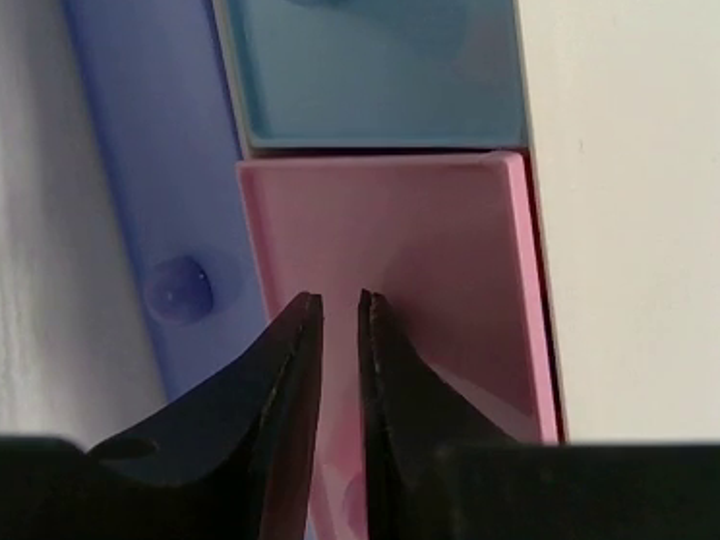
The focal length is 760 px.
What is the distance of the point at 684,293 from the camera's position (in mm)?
158

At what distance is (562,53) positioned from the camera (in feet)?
0.390

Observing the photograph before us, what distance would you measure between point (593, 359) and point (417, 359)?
4.3cm

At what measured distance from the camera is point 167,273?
209 millimetres

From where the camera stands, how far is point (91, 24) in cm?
21.1

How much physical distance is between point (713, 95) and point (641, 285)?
0.047 meters

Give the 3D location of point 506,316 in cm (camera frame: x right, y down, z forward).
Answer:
(2.4, 0.8, 12.6)

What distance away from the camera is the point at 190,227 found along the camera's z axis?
0.204 m

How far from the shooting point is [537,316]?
0.409 ft

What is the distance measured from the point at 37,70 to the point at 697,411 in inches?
7.74

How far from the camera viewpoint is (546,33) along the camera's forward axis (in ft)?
0.379

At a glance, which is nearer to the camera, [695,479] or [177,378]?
[695,479]

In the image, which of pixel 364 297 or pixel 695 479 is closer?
pixel 695 479

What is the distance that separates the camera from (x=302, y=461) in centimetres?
12.7

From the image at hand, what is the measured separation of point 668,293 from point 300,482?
0.274 feet

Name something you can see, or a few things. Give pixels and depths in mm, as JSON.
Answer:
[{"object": "pink drawer", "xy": [409, 239], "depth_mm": 138}]

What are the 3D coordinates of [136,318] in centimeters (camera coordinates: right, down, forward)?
(-7.2, 1.5, 24.6)

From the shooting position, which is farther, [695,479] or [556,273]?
[556,273]
